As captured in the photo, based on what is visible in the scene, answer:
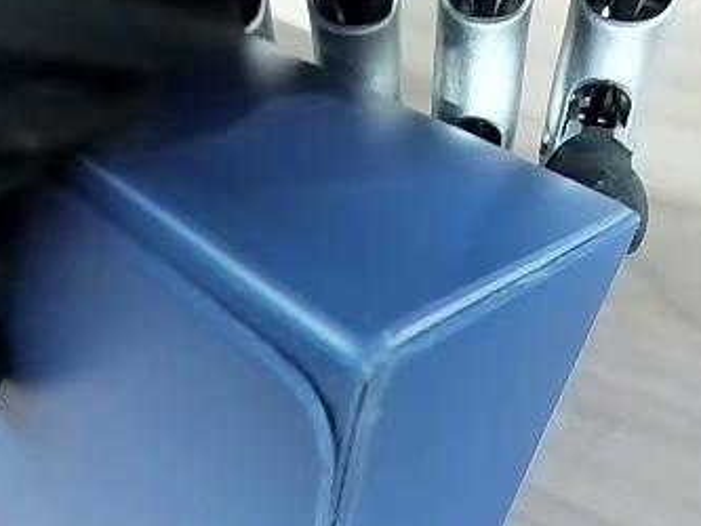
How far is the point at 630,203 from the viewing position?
3.98 inches

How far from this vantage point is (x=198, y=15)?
0.066 m

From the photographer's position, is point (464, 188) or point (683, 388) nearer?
point (464, 188)

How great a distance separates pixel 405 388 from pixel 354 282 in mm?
11

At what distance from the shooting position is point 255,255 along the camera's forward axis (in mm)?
63

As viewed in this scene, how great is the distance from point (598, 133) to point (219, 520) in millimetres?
89

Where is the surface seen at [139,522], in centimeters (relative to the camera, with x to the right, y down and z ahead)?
(-3.0, 3.7, 9.3)

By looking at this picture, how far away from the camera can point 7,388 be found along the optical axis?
9.5 centimetres

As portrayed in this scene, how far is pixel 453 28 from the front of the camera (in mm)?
117

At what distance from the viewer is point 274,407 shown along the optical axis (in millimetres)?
64

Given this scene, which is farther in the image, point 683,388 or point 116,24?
point 683,388

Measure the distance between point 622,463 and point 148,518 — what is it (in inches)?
7.73

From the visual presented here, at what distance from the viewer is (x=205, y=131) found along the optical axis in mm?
80

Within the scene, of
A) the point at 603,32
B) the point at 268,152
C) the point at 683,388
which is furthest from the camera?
the point at 683,388

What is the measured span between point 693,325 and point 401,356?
175 millimetres

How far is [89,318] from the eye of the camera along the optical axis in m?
0.079

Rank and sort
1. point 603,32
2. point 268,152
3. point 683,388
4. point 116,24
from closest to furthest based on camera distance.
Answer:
point 116,24, point 268,152, point 603,32, point 683,388

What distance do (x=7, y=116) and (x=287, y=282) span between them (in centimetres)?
2.9

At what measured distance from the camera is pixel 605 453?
23.9cm

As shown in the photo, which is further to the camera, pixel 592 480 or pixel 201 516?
pixel 592 480

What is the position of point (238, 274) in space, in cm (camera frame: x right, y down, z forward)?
(-1.1, 0.1, 6.2)

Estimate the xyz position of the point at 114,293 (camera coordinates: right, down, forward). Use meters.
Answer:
(-0.027, 0.003, 0.074)

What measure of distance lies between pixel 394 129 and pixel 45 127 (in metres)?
0.051
